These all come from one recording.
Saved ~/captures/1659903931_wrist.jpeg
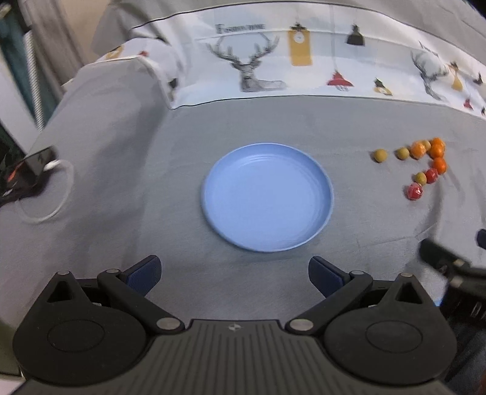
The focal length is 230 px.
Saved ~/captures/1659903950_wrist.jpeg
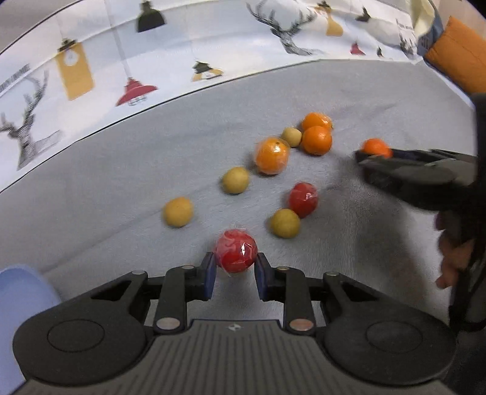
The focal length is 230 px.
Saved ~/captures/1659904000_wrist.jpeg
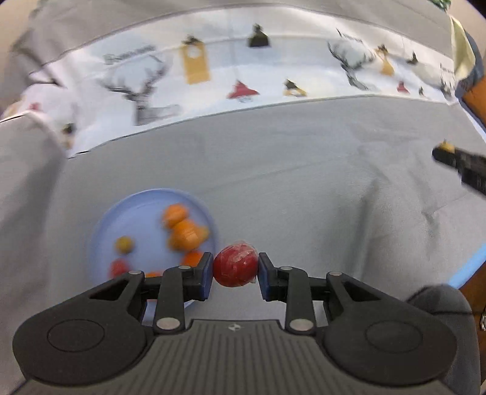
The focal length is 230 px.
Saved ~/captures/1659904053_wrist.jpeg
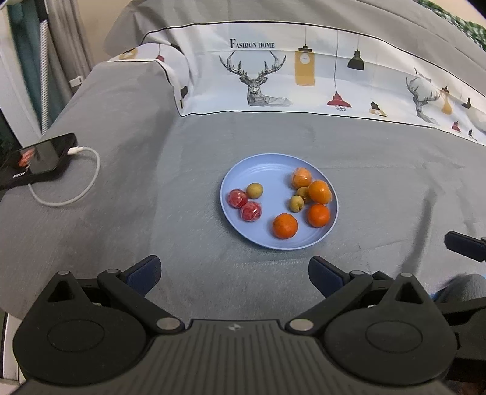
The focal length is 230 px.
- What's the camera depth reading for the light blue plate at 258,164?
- Roughly 43.3 centimetres.
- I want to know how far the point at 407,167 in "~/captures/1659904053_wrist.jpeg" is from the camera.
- It's about 46.4 centimetres away.
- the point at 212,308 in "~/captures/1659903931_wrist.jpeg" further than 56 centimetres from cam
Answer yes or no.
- no
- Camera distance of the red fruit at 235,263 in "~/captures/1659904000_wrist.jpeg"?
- The camera is 13.2 centimetres from the red fruit at 235,263 in "~/captures/1659904000_wrist.jpeg".
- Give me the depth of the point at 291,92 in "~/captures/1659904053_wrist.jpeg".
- Maybe 62.2 centimetres.
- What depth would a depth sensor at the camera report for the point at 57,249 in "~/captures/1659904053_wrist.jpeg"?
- Around 17.9 centimetres.
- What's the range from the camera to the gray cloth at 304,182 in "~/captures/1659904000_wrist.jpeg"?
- Its depth is about 39.2 centimetres.
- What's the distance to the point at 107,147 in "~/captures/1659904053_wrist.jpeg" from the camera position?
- Looks like 27.5 centimetres.
